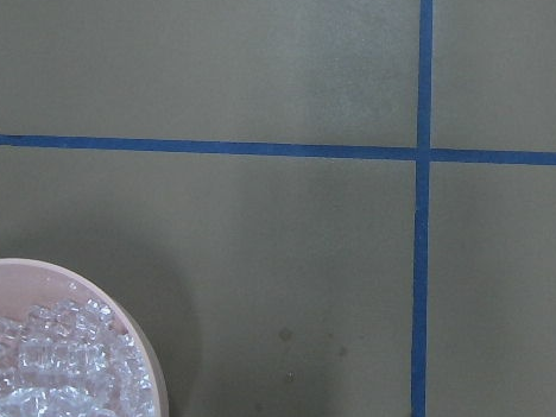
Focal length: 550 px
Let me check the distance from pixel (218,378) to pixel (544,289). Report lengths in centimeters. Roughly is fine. 24 cm
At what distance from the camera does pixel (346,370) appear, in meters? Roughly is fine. 0.39 m
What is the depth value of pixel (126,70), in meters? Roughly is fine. 0.47 m
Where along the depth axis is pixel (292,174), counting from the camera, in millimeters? 431 mm
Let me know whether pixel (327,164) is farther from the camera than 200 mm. yep
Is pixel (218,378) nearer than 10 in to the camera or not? nope
